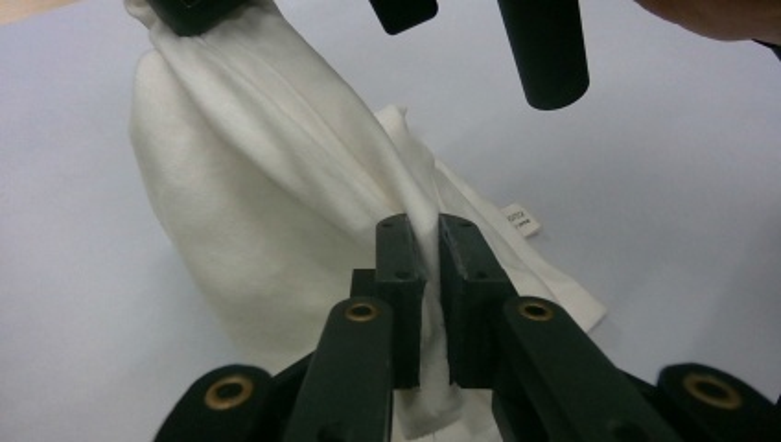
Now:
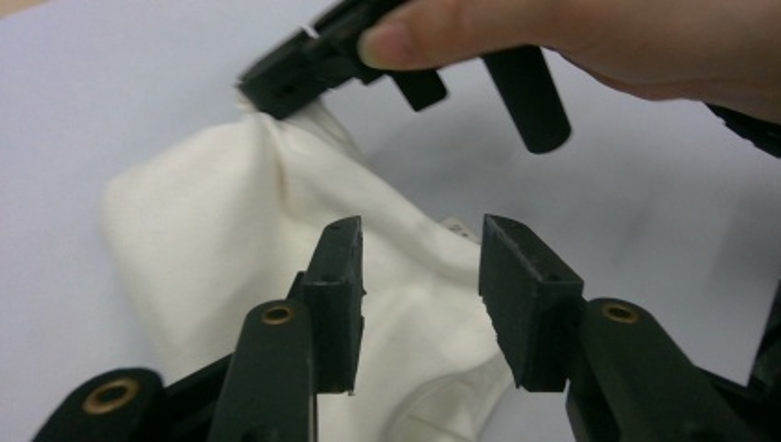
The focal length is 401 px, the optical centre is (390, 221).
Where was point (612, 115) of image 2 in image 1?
[671, 124]
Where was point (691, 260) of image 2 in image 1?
[741, 266]
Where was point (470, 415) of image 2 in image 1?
hidden
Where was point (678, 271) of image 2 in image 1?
[727, 274]
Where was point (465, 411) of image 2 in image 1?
hidden
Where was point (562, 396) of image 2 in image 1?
hidden
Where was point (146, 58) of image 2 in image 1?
hidden
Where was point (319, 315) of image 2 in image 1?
on the gripper
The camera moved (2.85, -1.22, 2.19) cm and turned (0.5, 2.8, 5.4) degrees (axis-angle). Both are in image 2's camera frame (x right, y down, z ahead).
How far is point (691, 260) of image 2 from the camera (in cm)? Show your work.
Same point in image 1: (741, 266)
Lens distortion: small
With the camera's turn undone = (741, 266) rotated by (-0.5, -2.8, -5.4) degrees = (711, 237)
Shift in y = 237 - 260 = -23 px
Pixels from centre = 237 - 221 = 16 px
Depth = (focal length * move down - pixels from centre * move ahead) / shift = (401 * (-1.22) - 16 * 2.19) / (-23) = (-489.22 - 35.04) / (-23) = -524.26 / (-23) = 22.8 cm
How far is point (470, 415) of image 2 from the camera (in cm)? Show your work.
Same point in image 1: hidden, so can't triangulate
Depth by eye ≈ 16.8 cm
